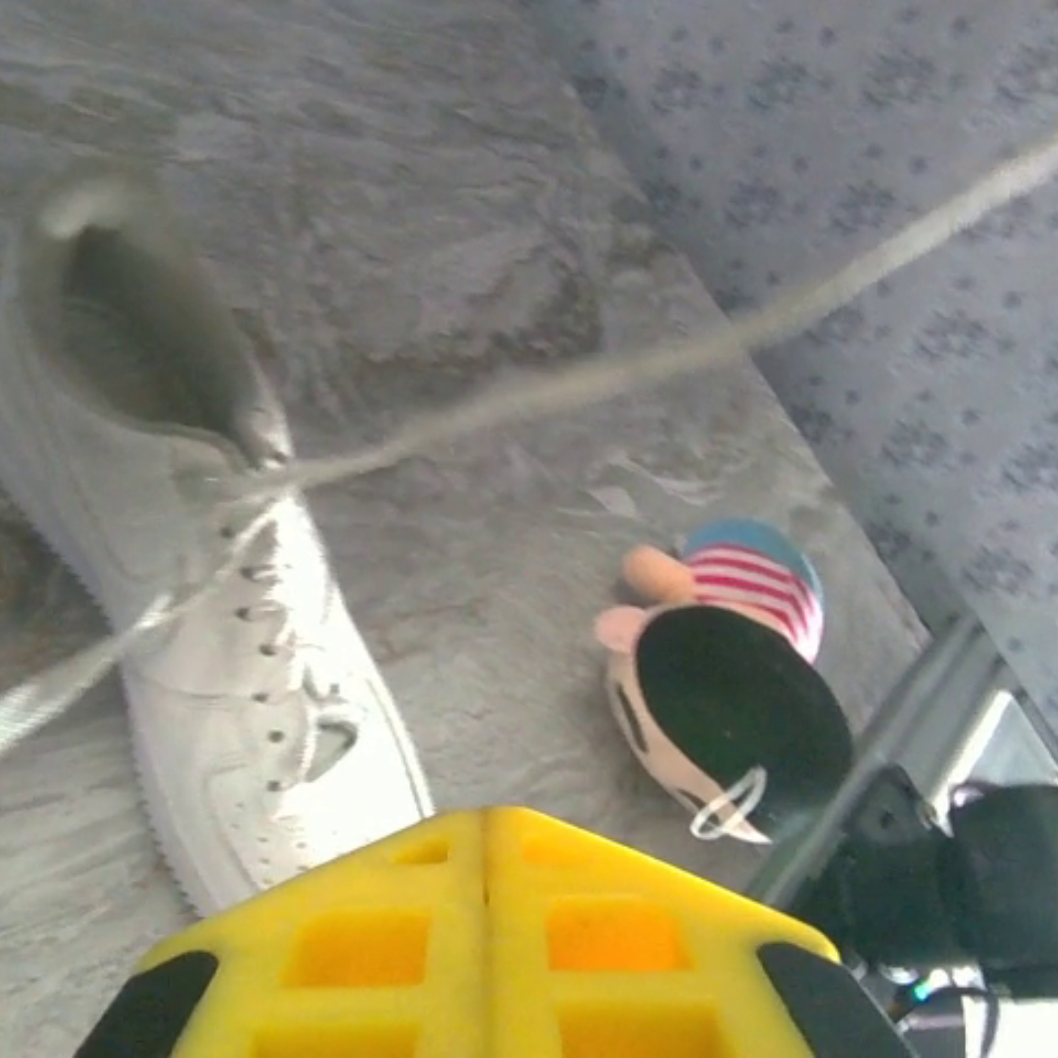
the plush toy size along longest axis (cm): 16
width across the plush toy (cm): 9
camera depth of the plush toy (cm): 37
the shoe camera distance (cm): 32
